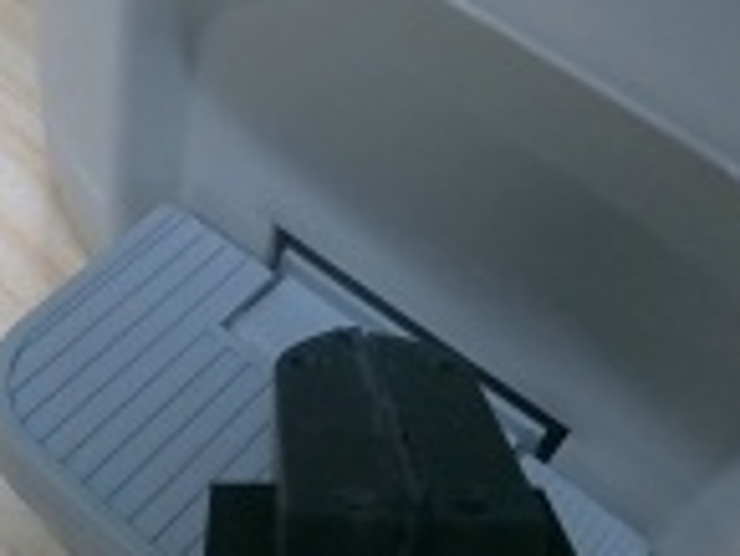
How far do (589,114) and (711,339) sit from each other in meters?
0.025

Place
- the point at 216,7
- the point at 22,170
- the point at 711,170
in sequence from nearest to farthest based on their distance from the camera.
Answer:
the point at 711,170 → the point at 216,7 → the point at 22,170

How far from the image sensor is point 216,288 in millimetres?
111

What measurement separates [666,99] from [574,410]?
0.149 feet

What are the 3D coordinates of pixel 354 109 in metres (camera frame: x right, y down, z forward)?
(-0.002, -0.016, 0.106)

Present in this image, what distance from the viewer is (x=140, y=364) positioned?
9.8cm

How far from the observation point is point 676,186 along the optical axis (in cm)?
8.6

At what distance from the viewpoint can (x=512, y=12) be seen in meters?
0.083

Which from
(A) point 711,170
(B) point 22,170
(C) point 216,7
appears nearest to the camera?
(A) point 711,170

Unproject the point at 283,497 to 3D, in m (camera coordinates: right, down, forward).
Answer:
(-0.006, 0.015, 0.077)

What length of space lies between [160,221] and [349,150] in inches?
1.07

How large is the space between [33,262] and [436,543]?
0.336ft

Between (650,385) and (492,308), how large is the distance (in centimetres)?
1.7

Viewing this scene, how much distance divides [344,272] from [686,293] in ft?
0.108

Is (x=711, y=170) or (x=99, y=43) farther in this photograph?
(x=99, y=43)

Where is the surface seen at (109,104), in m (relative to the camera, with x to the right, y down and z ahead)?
(-0.030, -0.020, 0.127)

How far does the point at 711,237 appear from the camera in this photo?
88mm

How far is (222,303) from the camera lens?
0.354 ft

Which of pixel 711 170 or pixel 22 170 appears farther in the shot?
pixel 22 170

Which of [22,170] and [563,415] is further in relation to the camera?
[22,170]

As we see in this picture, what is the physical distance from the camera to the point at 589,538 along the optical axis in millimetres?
106

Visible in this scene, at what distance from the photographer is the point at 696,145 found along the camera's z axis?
0.081 m

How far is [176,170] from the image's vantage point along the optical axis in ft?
0.430
